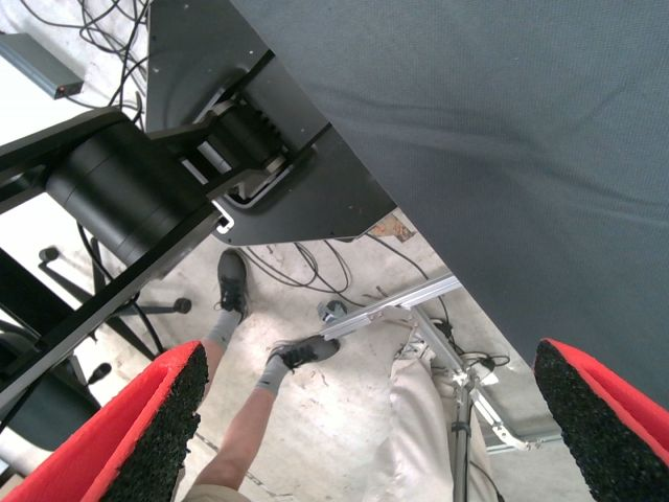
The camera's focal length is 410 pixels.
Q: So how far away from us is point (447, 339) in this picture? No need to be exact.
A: 54 inches.
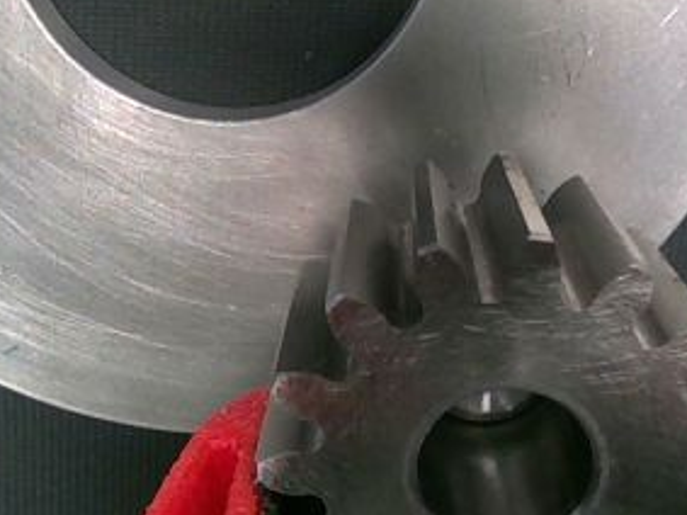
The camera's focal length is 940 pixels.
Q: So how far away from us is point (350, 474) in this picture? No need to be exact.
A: 3 inches.
